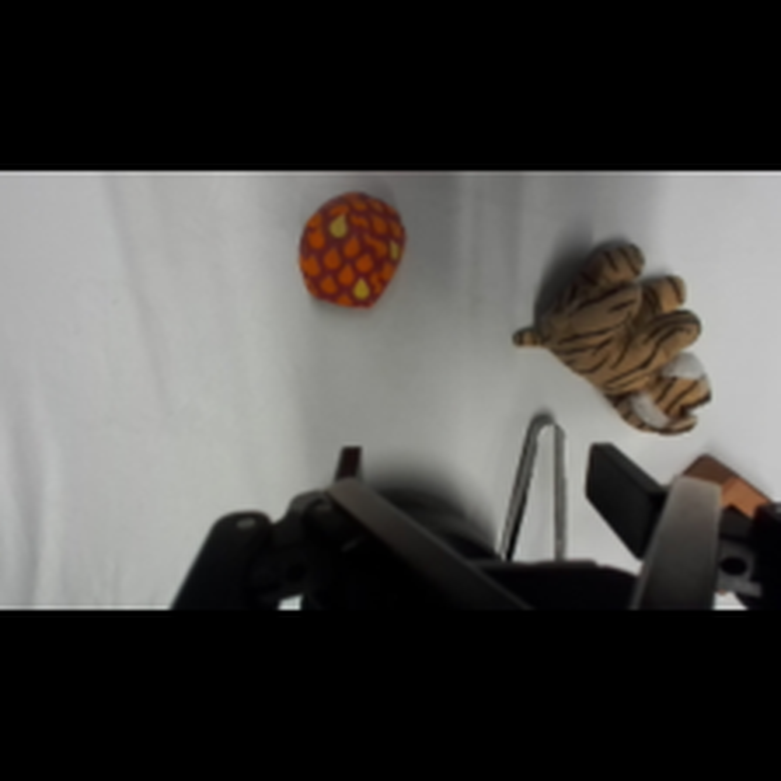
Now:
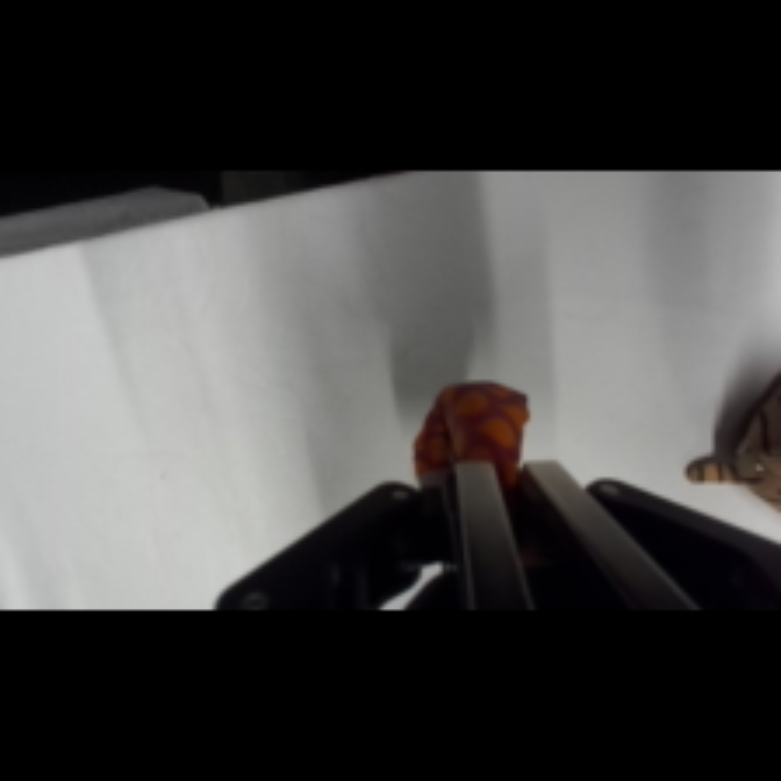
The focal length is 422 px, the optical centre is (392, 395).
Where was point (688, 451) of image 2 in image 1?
[514, 322]
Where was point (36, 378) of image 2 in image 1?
[8, 207]
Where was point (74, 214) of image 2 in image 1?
out of view
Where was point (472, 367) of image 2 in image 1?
hidden
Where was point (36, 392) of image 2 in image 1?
[7, 219]
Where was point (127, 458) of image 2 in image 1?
[83, 285]
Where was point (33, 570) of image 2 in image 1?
out of view
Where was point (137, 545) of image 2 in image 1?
[89, 361]
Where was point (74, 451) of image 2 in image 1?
[39, 274]
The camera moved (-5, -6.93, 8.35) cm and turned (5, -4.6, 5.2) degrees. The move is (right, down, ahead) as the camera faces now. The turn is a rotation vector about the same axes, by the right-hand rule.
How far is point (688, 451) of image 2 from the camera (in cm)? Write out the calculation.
In image 1: (514, 322)
Lens distortion: small
Corrected for the turn = (514, 322) rotated by (-5, 4.6, -5.2) degrees = (544, 346)
Shift in x = 544 - 688 = -144 px
Pixels from centre = 544 - 392 = 152 px
Depth = (focal length × move right - pixels from centre × move ahead) / shift = (422 × (-5) - 152 × 8.35) / (-144) = (-2110 - 1269.2) / (-144) = -3379.2 / (-144) = 23.5 cm
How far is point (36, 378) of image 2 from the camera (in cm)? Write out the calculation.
In image 1: (8, 207)
Lens distortion: small
Corrected for the turn = (8, 207) rotated by (-5, 4.6, -5.2) degrees = (64, 290)
Shift in y = 290 - 378 = -88 px
Pixels from centre = 290 - 395 = -105 px
Depth = (focal length × move down - pixels from centre × move ahead) / shift = (422 × (-6.93) - (-105) × 8.35) / (-88) = (-2924.46 - (-876.75)) / (-88) = -2047.71 / (-88) = 23.3 cm
